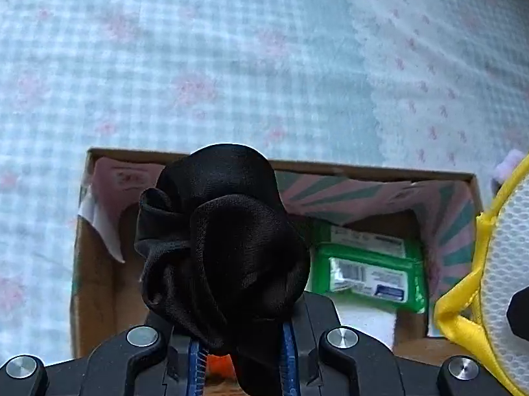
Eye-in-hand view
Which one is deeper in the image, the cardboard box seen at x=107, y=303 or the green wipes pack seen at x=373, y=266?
For the green wipes pack seen at x=373, y=266 versus the cardboard box seen at x=107, y=303, the deeper object is the green wipes pack.
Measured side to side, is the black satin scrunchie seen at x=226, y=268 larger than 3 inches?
Nope.
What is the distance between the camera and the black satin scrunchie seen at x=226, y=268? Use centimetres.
Looking through the camera, the black satin scrunchie seen at x=226, y=268 is about 8.6 centimetres away.
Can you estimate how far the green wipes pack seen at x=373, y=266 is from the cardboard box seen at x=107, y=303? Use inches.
The distance from the cardboard box seen at x=107, y=303 to the green wipes pack seen at x=373, y=266 is 9.0 inches.
